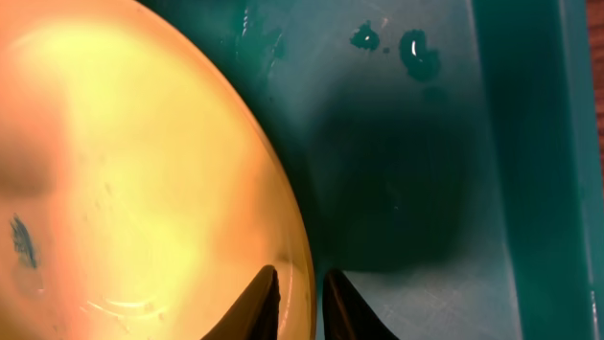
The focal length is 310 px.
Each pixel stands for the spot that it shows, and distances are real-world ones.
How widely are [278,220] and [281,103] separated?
38 millimetres

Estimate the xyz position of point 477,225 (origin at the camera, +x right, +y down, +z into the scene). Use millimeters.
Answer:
(52, 16, 92)

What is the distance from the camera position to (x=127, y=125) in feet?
0.352

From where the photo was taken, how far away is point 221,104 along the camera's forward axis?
10.0cm

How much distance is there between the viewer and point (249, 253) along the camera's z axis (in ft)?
0.354

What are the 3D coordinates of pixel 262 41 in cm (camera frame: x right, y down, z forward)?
(-1.2, -4.0, 9.6)

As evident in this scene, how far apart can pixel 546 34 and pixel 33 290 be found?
0.206 metres

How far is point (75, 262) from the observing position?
0.416 ft

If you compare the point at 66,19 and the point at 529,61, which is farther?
the point at 66,19

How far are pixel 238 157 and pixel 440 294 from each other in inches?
3.09

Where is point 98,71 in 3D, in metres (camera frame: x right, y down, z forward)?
(-0.070, -0.034, 0.105)

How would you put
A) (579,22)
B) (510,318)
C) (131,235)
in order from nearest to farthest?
(579,22)
(510,318)
(131,235)

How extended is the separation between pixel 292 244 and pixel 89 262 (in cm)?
8.7

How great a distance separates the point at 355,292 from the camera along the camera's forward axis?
0.074m

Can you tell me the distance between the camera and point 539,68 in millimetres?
76

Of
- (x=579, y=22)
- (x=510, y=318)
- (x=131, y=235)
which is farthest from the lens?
(x=131, y=235)

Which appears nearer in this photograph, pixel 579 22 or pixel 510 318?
pixel 579 22

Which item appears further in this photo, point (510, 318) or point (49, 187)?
point (49, 187)

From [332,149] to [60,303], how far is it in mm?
135

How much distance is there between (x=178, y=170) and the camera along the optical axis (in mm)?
107

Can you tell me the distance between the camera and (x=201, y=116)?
101mm

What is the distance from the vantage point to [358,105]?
9.3 centimetres

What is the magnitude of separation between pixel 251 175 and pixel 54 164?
81 mm
